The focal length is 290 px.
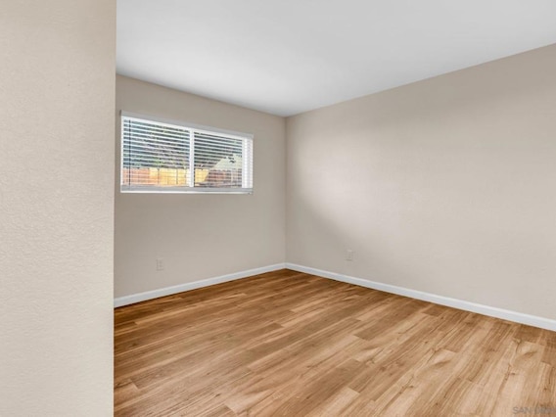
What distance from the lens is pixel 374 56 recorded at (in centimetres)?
273

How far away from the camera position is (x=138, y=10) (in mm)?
2030

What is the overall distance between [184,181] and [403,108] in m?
2.80

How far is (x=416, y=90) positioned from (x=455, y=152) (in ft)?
2.80

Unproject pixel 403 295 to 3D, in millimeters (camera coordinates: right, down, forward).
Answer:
(1490, 1027, 3480)

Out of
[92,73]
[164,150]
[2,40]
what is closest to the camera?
[2,40]

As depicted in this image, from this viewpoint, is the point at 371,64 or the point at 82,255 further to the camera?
the point at 371,64

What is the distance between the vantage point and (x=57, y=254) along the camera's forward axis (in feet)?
3.36

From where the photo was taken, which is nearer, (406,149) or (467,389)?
(467,389)

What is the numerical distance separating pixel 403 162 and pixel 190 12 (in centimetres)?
270

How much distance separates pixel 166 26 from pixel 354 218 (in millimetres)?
2983

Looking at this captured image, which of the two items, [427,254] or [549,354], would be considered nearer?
[549,354]

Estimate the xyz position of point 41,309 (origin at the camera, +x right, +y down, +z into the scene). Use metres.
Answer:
(-0.82, 0.35, 1.00)

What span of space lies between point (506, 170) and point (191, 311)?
336cm

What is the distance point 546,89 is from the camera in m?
2.59

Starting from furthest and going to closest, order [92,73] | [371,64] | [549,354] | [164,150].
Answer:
[164,150], [371,64], [549,354], [92,73]

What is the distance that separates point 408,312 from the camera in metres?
2.96

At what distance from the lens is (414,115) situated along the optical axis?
3.39 meters

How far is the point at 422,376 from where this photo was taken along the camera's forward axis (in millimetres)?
1885

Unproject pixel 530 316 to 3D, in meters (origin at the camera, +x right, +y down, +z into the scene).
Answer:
(2.28, 0.98, 2.68)

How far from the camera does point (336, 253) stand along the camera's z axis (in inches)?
163

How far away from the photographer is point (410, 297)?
3418mm

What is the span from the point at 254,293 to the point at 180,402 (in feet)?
6.40
